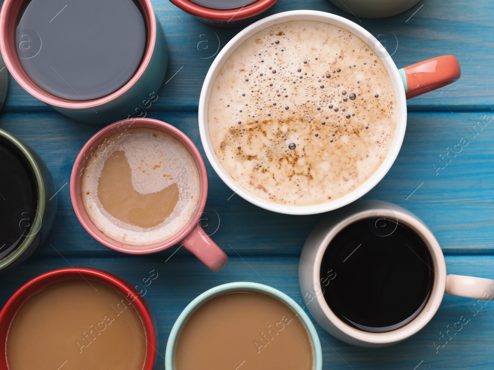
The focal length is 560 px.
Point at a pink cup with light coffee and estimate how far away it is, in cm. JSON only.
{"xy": [143, 191], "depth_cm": 32.0}
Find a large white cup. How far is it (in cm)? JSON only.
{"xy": [401, 89], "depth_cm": 29.5}
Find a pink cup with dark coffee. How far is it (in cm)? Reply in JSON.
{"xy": [82, 29], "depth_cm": 30.6}
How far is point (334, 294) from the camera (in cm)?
32.3
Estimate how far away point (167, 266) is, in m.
0.340
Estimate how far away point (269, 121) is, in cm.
30.6
